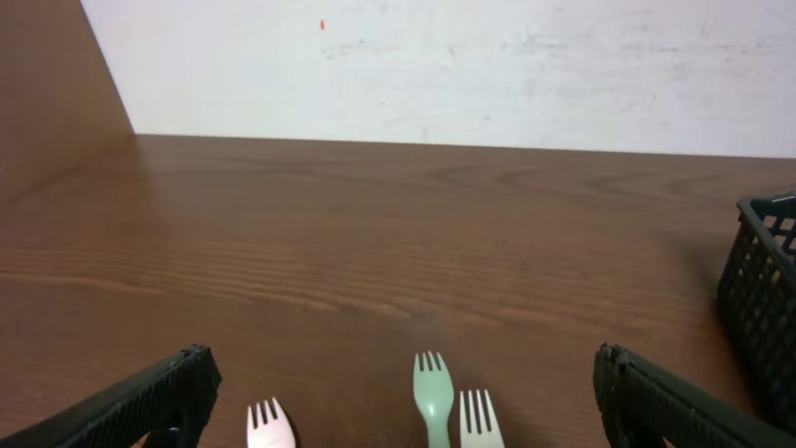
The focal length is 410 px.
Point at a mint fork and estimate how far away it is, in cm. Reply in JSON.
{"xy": [432, 377], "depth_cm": 27.0}
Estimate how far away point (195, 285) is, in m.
0.36
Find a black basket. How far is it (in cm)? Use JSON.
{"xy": [759, 278], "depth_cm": 27.6}
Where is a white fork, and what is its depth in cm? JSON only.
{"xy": [264, 424], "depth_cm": 24.8}
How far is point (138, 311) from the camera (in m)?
0.34
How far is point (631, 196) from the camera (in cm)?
48.3
